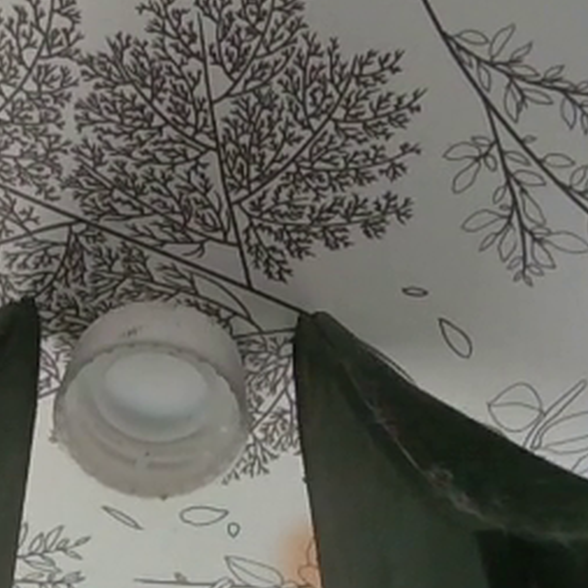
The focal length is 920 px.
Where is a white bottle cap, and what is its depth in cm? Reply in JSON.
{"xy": [149, 410], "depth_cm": 14.4}
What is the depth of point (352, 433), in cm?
9.9
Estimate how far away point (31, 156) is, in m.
0.142
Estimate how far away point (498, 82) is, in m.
0.132
